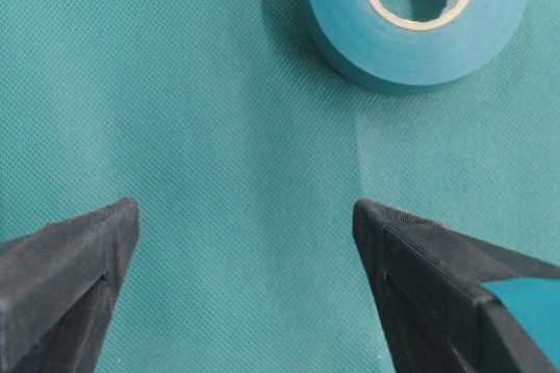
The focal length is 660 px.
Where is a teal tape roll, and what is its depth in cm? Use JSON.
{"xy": [386, 52], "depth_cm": 20.9}
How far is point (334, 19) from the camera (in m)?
0.21
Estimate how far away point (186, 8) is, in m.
0.23
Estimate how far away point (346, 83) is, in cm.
22.7
